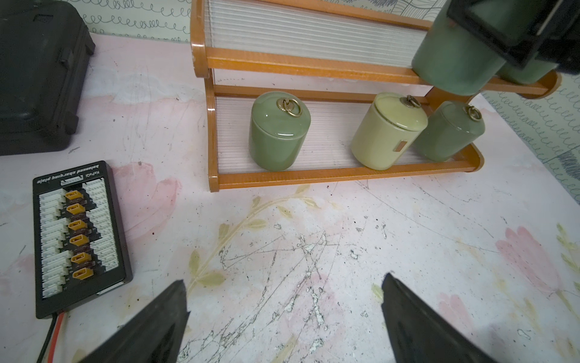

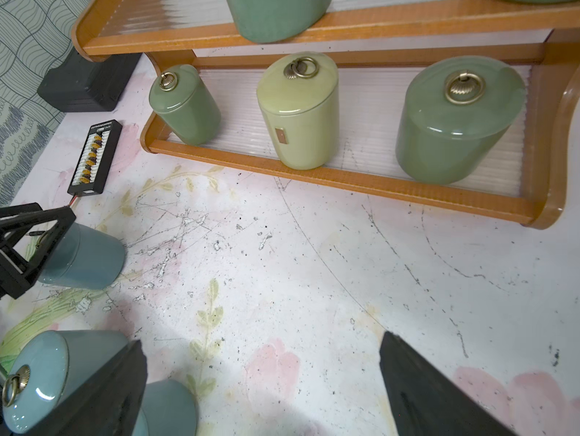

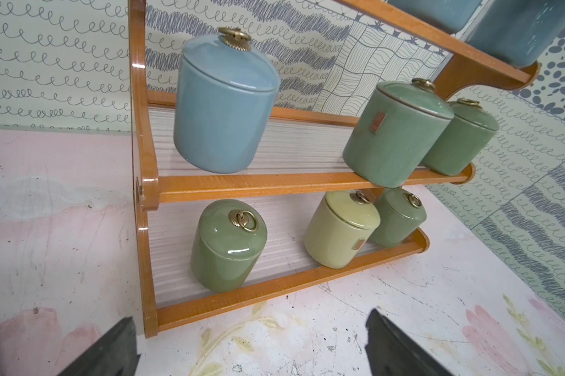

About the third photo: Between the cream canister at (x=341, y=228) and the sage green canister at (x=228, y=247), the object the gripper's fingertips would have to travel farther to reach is the cream canister.
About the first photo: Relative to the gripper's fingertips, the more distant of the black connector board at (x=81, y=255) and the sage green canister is the black connector board.
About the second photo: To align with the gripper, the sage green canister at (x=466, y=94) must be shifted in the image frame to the left.
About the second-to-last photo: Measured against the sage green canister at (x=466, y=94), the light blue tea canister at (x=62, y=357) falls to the left in the image.
